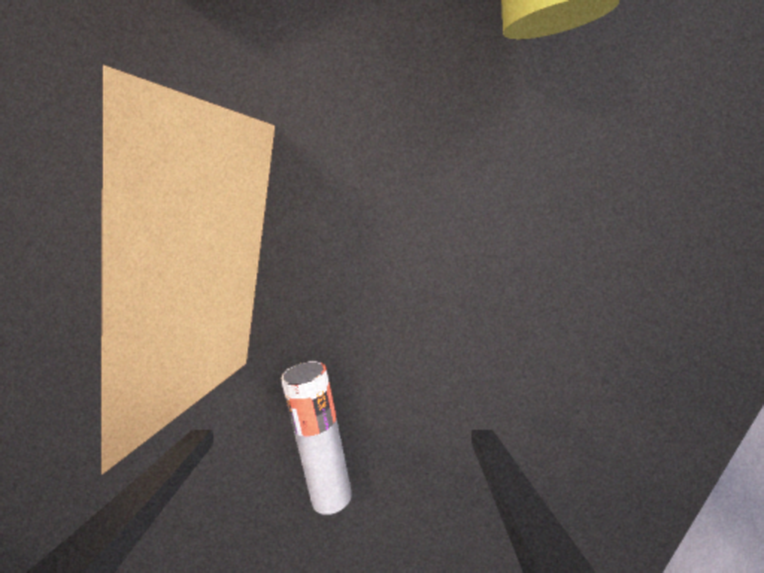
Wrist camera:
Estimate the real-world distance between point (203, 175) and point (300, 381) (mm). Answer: 82 mm.
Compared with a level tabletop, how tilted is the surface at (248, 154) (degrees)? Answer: 76 degrees.
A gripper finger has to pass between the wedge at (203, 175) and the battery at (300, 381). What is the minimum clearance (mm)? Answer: 19 mm.
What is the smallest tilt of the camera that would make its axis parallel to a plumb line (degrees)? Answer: 17 degrees.
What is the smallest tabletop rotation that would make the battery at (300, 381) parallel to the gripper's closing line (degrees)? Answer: 82 degrees.
